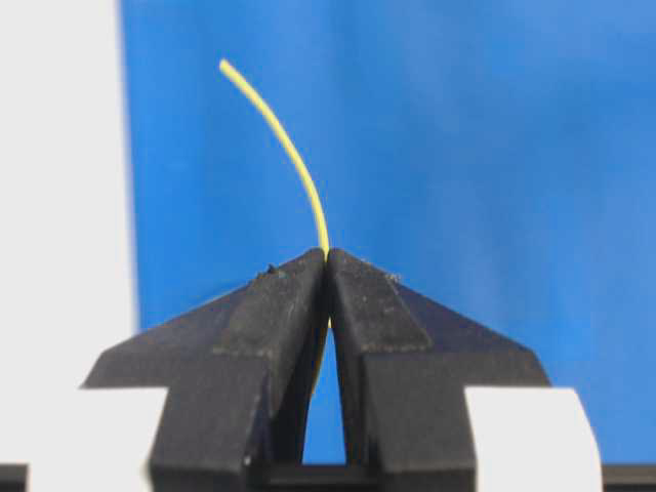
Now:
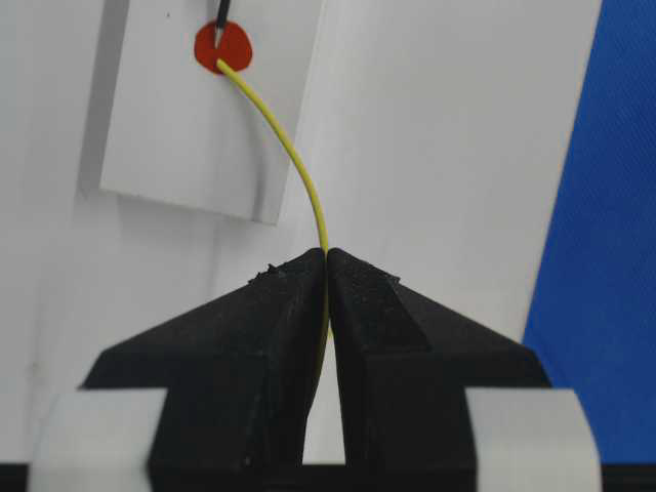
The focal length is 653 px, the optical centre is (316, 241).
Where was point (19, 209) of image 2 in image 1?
out of view
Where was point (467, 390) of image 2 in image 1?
on the gripper
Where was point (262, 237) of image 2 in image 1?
out of view
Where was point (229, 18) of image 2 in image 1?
out of view
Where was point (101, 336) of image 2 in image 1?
out of view
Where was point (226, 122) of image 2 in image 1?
out of view
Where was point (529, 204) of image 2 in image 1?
[121, 256]
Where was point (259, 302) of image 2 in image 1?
on the gripper
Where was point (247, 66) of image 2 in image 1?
out of view
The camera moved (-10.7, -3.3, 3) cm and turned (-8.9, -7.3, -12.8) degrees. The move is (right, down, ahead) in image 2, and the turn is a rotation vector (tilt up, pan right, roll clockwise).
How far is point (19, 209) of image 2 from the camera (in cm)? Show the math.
Same point in image 1: out of view, so can't triangulate
Depth by eye ≈ 20.5 cm
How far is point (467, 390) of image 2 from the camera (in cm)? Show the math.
Same point in image 1: it moves with the camera, so can't triangulate
Depth by eye ≈ 7.1 cm
